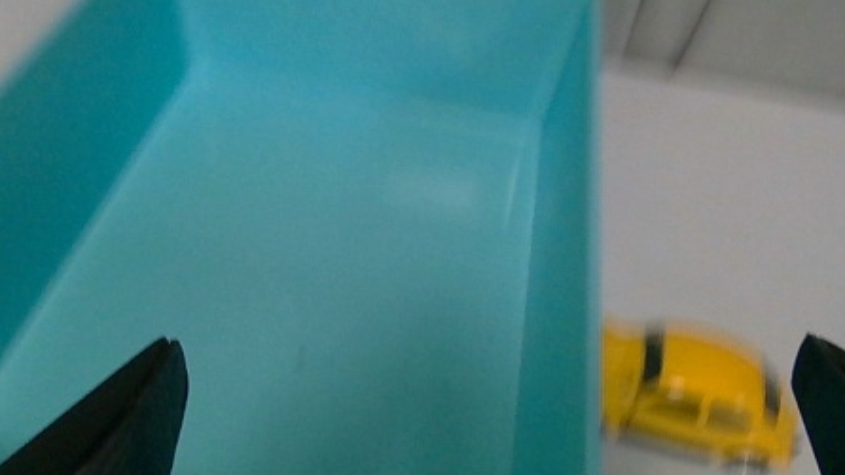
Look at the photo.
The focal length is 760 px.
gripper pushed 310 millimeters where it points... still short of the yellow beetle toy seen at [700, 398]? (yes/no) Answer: no
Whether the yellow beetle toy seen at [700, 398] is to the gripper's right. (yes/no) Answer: yes
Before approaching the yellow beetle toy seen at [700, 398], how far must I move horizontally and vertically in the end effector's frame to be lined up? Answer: right 106 millimeters, then down 154 millimeters
